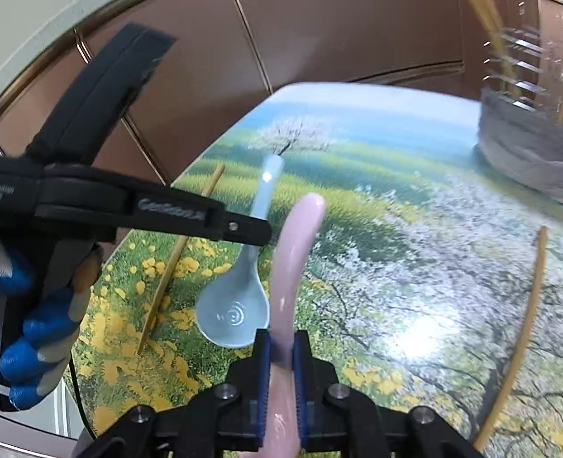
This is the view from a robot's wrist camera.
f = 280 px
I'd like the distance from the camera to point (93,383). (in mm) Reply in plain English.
Its depth is about 183 mm.
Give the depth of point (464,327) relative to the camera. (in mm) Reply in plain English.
Somewhere near 140 mm.
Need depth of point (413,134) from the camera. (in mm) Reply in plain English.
Maybe 284 mm.
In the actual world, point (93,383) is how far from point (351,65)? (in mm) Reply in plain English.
Around 657 mm, point to point.
